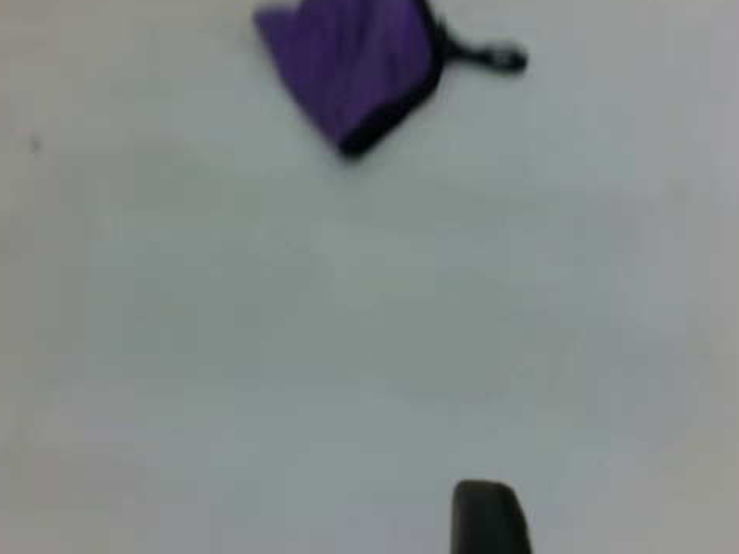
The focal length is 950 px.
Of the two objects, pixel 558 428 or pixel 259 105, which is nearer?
pixel 558 428

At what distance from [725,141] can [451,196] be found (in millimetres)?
169

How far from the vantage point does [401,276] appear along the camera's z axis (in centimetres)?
52.8

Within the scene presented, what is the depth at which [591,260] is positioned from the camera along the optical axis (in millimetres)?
539

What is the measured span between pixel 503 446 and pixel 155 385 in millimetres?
181

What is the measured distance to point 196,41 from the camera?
1.952 feet

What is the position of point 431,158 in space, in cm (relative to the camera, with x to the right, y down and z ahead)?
(3.6, -7.0, 56.4)

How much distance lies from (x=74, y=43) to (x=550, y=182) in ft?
0.995

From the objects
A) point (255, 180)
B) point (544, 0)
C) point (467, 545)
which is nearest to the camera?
point (467, 545)

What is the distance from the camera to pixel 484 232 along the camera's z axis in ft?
1.783

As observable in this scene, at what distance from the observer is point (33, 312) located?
0.506 metres

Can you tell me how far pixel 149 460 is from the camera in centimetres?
47.3

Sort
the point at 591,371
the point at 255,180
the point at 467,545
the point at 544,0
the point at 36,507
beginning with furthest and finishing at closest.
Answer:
the point at 544,0
the point at 255,180
the point at 591,371
the point at 36,507
the point at 467,545

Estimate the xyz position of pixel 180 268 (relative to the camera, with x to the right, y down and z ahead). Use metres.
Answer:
(-0.104, -0.005, 0.523)

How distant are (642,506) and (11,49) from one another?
44.9 centimetres

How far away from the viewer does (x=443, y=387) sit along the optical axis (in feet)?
1.637

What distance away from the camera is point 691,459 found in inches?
19.26

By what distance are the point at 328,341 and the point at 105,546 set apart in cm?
15.1

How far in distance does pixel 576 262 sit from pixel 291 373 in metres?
0.171

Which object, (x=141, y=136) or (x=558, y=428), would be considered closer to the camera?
(x=558, y=428)

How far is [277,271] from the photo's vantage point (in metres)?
0.525

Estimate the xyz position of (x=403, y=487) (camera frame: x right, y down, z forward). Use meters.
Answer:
(0.017, 0.105, 0.474)

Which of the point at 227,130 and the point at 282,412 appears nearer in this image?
the point at 282,412
